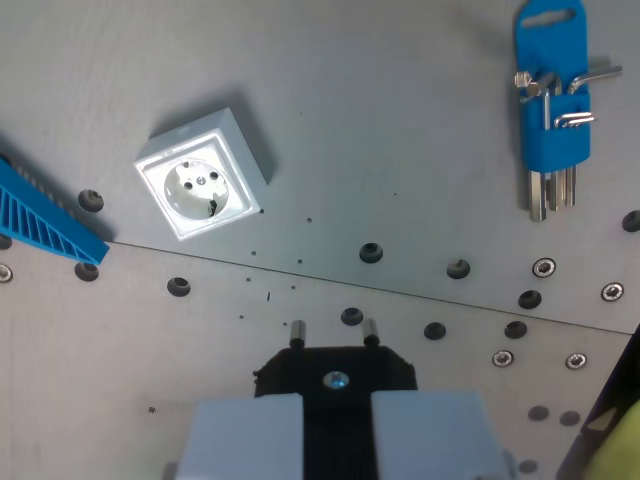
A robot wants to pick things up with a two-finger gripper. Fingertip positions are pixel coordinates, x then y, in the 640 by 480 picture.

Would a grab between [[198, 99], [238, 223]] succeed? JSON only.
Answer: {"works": true}

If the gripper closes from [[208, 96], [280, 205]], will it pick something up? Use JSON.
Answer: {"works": true}

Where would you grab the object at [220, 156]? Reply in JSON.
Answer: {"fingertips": [[150, 200], [262, 140]]}

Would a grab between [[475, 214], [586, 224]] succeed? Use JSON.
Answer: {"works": false, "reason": "off_balance"}

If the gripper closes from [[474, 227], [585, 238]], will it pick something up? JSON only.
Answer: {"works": false, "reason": "misses"}

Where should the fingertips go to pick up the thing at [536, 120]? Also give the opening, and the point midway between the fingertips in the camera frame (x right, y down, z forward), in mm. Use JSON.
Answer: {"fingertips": [[493, 136], [613, 146]], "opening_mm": 83, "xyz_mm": [159, -70, 420]}

